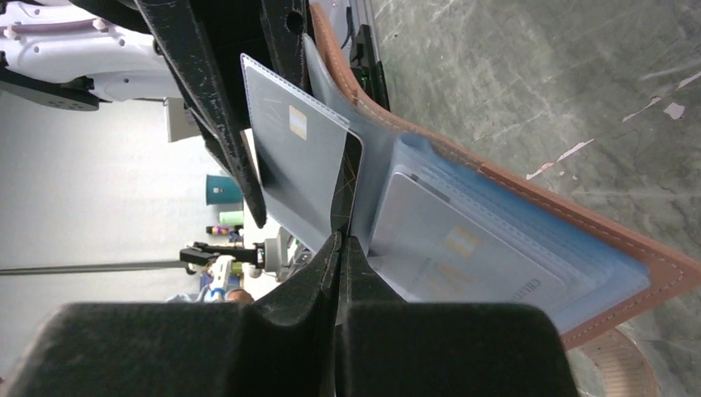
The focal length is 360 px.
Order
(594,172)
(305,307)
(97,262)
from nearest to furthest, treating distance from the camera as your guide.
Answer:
(305,307) < (594,172) < (97,262)

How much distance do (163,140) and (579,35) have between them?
314.9 centimetres

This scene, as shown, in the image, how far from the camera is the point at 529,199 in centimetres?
9.8

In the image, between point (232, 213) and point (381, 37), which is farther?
point (232, 213)

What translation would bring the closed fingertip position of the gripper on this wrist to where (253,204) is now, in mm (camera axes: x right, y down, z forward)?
(-38, -15, 4)

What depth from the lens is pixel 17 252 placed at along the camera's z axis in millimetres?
2383

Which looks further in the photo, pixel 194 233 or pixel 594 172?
pixel 194 233

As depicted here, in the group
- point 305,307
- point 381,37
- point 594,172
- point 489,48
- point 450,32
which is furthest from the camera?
point 381,37

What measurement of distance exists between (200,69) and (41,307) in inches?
121.60

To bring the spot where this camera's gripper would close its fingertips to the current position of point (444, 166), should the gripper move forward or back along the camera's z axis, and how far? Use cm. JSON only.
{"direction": "back", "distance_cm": 4.2}

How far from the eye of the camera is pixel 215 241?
2774mm

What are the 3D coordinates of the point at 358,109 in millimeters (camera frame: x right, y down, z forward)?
(0, -29, 121)

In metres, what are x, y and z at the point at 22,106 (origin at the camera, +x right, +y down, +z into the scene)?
(-2.458, -0.665, 2.610)

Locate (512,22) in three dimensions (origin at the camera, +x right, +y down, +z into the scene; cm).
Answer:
(10.7, -11.9, 24.4)

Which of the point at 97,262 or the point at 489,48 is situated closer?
the point at 489,48

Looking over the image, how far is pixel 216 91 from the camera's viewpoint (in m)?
0.147

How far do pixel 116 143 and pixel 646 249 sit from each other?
328.9 centimetres

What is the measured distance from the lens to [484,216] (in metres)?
0.104

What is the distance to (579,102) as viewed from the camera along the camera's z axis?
195 mm

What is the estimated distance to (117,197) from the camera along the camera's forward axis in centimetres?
264.0

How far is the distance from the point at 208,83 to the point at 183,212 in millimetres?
2911

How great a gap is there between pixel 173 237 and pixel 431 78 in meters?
2.792

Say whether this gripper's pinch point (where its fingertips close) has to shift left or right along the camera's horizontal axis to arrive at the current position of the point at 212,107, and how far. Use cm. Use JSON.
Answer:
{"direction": "left", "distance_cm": 5.4}

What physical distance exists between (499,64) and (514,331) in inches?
10.41

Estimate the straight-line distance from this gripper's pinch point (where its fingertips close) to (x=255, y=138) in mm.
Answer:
58

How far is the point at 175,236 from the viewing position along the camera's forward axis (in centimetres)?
270.0

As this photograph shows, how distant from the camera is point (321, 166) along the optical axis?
0.447 feet
